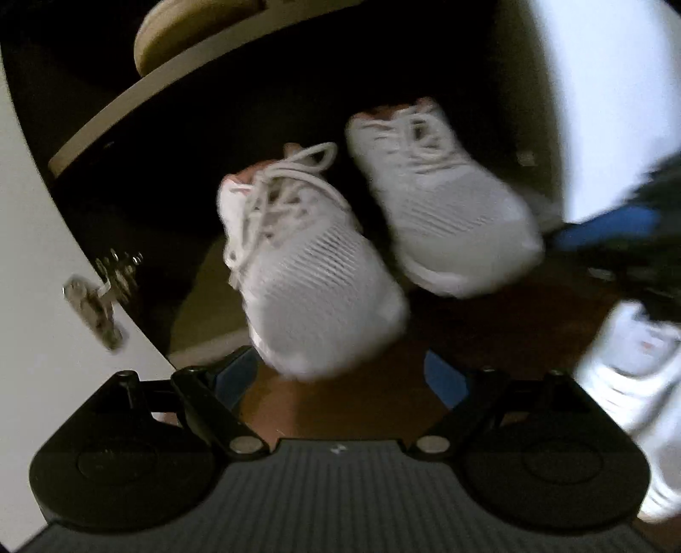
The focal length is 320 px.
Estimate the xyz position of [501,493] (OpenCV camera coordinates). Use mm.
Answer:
(28, 38, 43)

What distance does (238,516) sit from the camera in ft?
0.13

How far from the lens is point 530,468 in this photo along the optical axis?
0.05 m

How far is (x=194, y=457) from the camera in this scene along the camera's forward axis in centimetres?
5.4

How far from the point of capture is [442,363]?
122mm

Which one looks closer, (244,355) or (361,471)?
(361,471)

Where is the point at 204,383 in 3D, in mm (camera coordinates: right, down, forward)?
(-49, 35, 99)

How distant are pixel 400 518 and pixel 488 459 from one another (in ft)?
0.08

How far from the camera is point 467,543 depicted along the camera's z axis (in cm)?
3.4

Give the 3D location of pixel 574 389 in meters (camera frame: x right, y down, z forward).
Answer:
(0.069, 0.033, 0.074)

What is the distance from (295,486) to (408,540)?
0.90 inches

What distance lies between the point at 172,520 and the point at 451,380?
10.4 cm

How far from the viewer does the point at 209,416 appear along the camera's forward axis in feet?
0.23

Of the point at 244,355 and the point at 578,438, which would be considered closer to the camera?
the point at 578,438

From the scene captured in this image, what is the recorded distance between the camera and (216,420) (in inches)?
2.73

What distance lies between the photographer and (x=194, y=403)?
76 millimetres

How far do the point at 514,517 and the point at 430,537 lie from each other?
1.5cm

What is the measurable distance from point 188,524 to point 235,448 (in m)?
0.02

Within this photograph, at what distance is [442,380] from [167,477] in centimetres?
10.6

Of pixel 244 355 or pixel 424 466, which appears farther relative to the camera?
pixel 244 355

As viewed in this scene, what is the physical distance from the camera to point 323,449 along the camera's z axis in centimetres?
6.0
